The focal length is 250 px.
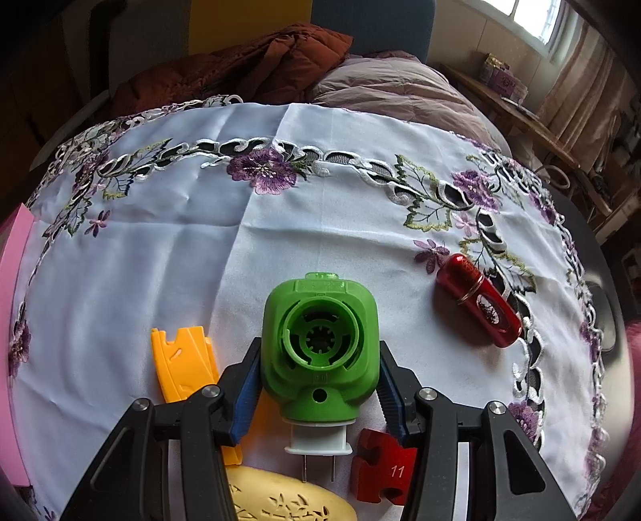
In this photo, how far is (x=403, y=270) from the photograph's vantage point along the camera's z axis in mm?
149

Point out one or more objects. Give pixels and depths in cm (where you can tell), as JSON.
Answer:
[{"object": "yellow clip", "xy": [182, 365], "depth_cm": 8.8}, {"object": "yellow soap", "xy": [281, 499]}, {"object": "white embroidered tablecloth", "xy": [160, 260], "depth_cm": 13.2}, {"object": "red capsule", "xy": [478, 298], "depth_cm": 12.6}]

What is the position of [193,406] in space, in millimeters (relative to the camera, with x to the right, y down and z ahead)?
(-40, 40, 64)

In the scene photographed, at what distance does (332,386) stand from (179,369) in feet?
0.21

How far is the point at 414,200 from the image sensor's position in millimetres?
180

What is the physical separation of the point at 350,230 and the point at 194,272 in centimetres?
10.1

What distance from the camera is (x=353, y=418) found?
0.276ft

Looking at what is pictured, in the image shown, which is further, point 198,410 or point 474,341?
point 474,341

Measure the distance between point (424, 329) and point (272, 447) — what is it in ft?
0.34

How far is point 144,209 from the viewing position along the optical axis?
0.484 ft

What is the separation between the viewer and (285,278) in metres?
0.14

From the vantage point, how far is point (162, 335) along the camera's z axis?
0.09 m

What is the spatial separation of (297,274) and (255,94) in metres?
0.42

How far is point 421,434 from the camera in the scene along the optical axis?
0.06 m

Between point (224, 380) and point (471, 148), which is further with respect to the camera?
point (471, 148)

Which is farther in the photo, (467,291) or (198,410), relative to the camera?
(467,291)

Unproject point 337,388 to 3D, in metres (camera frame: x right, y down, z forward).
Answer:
(0.007, 0.039, 0.083)

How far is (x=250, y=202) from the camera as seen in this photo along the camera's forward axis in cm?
15.9
